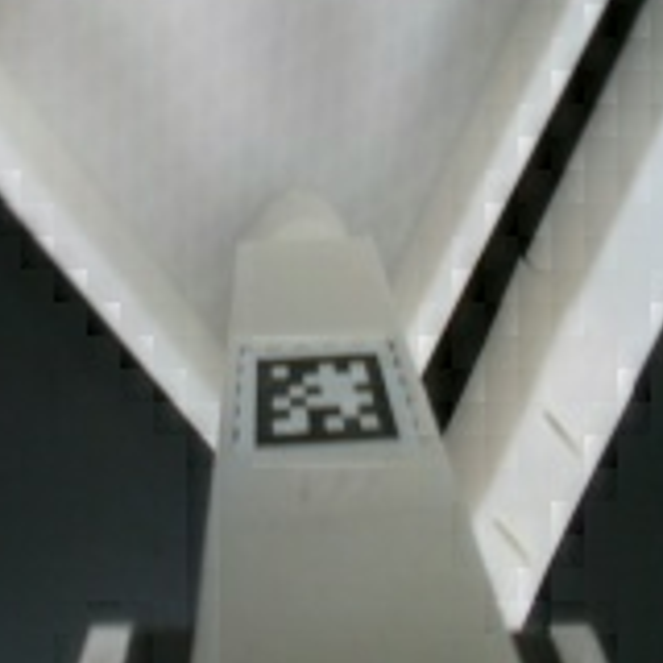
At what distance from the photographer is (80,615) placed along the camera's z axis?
188 millimetres

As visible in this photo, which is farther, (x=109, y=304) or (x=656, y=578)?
(x=656, y=578)

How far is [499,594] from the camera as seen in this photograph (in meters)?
0.17

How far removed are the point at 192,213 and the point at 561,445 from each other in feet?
0.32

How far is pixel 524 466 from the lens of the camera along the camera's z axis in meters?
0.16

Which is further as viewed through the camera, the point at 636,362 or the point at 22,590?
the point at 22,590

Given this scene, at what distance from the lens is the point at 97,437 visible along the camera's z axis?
18.0cm

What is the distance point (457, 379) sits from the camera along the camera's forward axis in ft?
0.61

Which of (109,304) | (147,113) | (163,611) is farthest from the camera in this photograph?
(163,611)

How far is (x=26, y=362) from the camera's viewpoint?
17.4cm

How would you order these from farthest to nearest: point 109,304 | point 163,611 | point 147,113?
point 163,611, point 147,113, point 109,304

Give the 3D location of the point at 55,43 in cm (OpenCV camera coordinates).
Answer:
(-6.9, -4.1, 16.1)

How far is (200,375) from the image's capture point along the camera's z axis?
0.503 ft

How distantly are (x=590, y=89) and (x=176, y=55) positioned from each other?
0.356 feet

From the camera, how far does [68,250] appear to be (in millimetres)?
142

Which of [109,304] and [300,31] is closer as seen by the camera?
[109,304]

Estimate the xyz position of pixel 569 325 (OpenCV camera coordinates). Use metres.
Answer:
(0.056, -0.001, 0.158)

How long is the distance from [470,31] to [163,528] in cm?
11.4

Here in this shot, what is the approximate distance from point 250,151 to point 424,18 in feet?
0.16

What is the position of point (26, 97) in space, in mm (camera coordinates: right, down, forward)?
(-77, -33, 161)

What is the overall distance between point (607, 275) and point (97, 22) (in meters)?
0.13

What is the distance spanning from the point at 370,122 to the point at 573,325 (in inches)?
2.27

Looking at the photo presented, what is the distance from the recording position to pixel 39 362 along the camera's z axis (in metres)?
0.17
